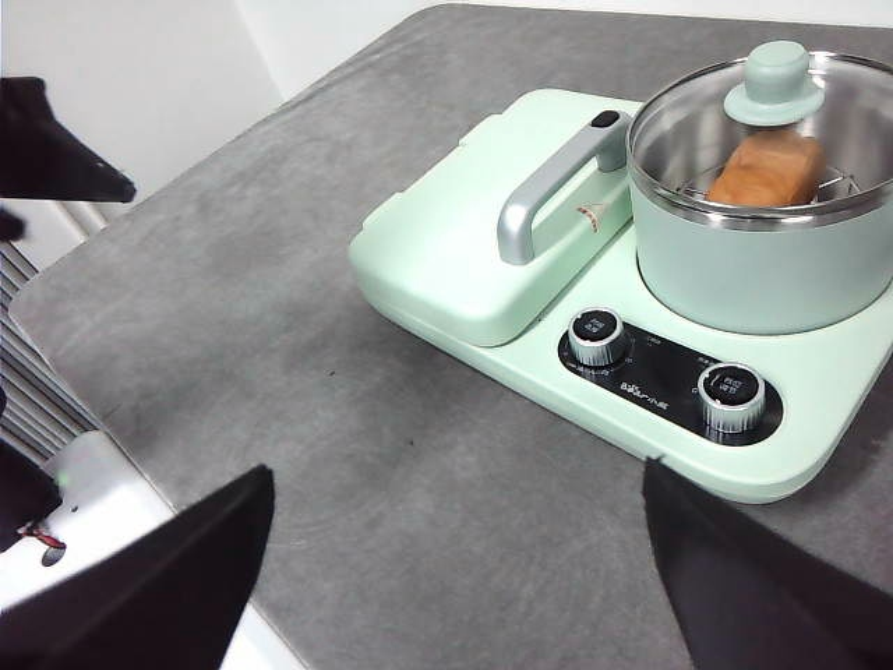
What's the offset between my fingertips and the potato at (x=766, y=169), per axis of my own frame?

right by 167mm, up by 31mm and forward by 247mm

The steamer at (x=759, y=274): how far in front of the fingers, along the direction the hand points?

221mm

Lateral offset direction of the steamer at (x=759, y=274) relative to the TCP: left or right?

right

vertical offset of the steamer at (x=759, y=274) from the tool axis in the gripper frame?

down by 20mm

